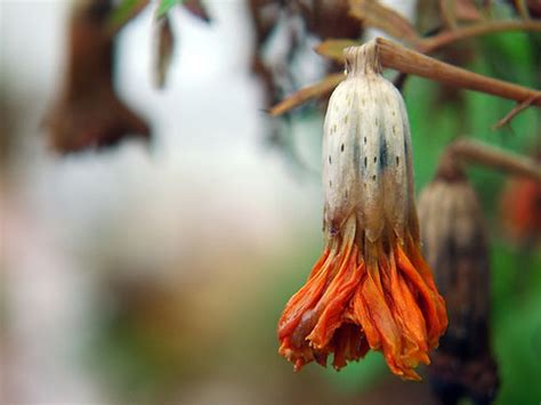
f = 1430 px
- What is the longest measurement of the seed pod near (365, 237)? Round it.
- 4 cm
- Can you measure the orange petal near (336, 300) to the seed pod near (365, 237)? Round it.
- 1 cm
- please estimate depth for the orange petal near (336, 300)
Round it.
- 16 cm
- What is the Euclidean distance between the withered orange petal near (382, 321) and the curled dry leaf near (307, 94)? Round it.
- 4 cm
